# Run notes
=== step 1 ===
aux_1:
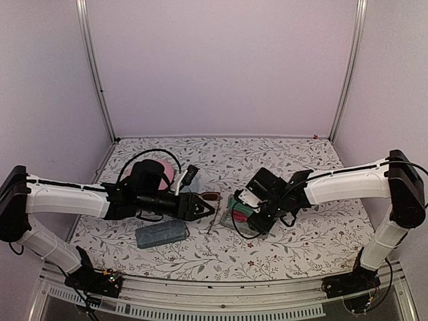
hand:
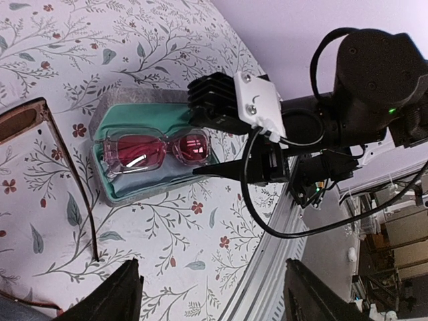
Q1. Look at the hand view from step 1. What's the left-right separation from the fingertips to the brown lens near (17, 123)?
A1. left 16.9 cm

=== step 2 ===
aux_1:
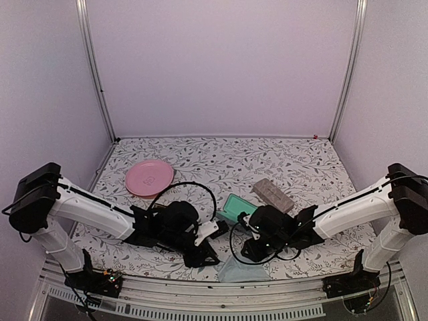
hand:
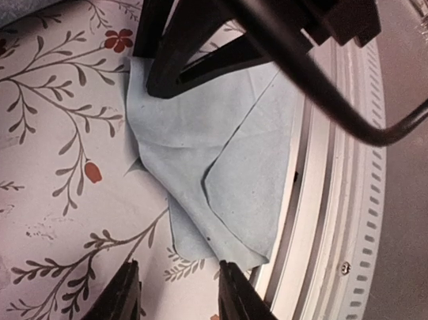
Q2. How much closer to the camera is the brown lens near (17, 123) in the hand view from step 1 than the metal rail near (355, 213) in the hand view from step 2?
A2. 2.8 cm

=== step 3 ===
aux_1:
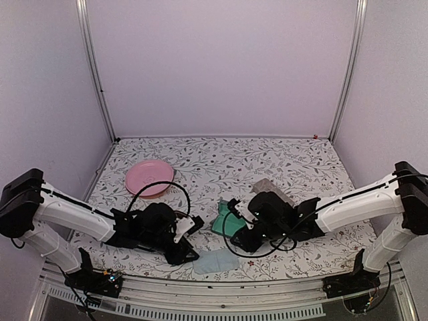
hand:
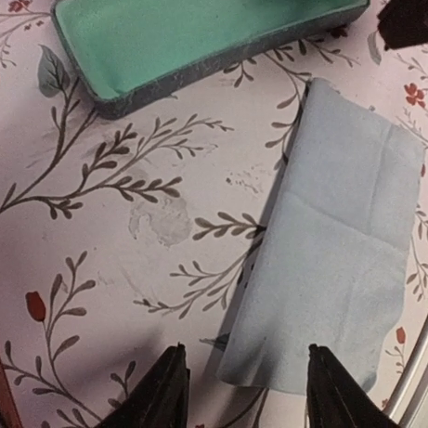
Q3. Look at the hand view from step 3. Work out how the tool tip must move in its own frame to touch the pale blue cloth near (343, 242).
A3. right 4.0 cm, up 1.5 cm and forward 4.8 cm

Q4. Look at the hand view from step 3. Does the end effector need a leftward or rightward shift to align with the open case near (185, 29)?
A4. left

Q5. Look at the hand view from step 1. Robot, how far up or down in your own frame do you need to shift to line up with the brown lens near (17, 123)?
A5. up 5.1 cm

